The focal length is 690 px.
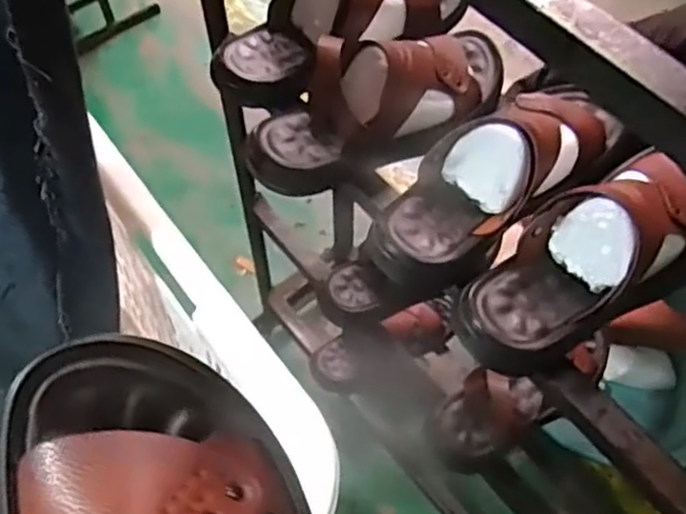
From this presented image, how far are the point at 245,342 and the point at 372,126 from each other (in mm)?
228

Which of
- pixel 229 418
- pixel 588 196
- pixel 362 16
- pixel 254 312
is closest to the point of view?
pixel 229 418

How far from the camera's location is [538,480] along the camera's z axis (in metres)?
1.267

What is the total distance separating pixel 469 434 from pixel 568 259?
0.338m

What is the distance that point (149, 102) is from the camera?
169.2cm

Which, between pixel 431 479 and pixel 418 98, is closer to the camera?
pixel 418 98

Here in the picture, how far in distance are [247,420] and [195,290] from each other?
14.82 inches

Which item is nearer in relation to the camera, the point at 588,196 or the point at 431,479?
the point at 588,196

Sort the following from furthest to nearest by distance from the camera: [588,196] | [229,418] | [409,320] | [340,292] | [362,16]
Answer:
1. [409,320]
2. [340,292]
3. [362,16]
4. [588,196]
5. [229,418]

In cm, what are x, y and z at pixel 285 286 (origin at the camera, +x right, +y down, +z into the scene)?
(-11.0, 5.7, 132.2)

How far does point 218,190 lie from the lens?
5.312 ft

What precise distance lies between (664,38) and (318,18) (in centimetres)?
55.3

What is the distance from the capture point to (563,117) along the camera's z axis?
0.644m

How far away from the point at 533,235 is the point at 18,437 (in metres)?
0.451

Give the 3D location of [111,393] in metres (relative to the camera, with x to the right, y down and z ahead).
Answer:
(-0.089, 0.053, 0.269)

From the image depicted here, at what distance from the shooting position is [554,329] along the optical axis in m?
0.562

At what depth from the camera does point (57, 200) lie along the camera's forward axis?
1.903 feet

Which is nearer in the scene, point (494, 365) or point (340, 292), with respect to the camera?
point (494, 365)

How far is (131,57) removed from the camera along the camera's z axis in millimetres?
1845

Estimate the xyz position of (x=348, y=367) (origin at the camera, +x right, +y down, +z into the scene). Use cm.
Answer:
(1.0, 20.1, 125.9)

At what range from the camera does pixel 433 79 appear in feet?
2.179

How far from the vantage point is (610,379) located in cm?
135.5

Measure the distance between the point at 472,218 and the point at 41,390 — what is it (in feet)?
1.447
